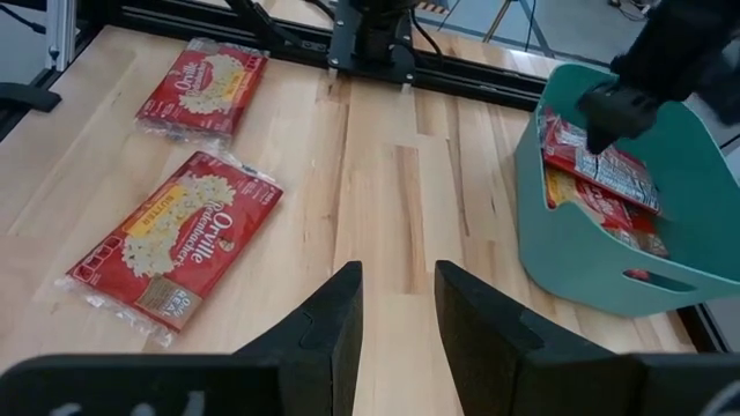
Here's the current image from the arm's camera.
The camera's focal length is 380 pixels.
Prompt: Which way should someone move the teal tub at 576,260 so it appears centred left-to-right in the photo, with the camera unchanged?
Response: Left.

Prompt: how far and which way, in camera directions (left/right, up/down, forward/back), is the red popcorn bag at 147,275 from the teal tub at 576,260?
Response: Left by 14.4 inches, down by 0.3 inches, back by 1.6 inches.

